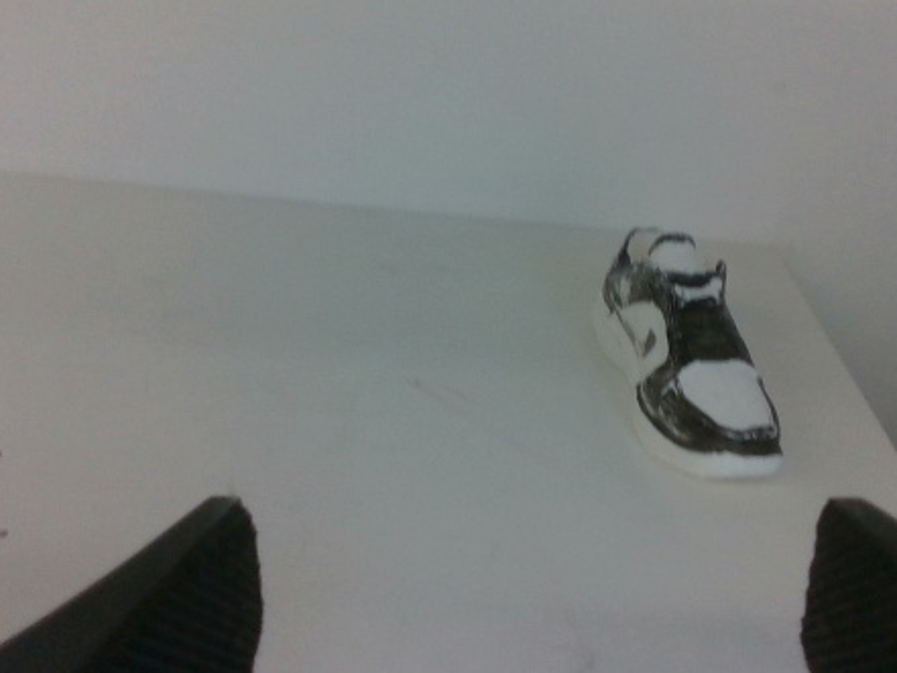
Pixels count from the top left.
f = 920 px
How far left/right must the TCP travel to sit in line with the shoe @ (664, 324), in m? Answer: Right 0.073 m
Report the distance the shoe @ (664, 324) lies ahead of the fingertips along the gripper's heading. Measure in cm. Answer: Roughly 30.3 cm
